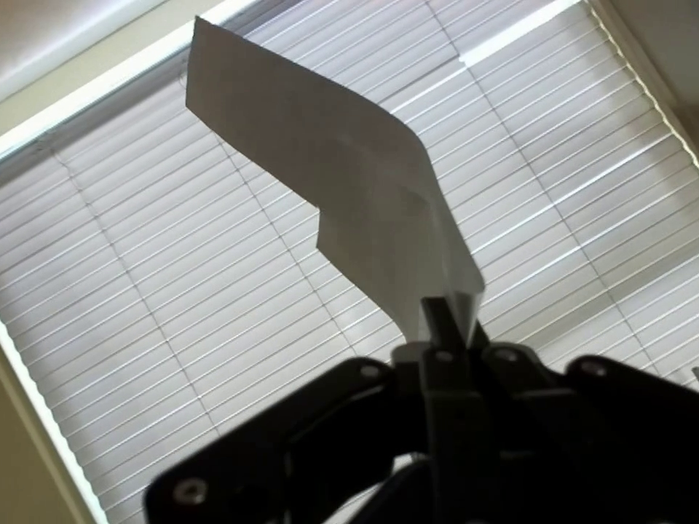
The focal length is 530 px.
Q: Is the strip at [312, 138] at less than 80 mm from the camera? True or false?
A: false
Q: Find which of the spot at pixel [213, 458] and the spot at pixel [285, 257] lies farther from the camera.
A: the spot at pixel [285, 257]
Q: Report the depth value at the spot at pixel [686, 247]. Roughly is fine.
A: 667 mm
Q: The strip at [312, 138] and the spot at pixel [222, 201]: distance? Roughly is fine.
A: 527 mm
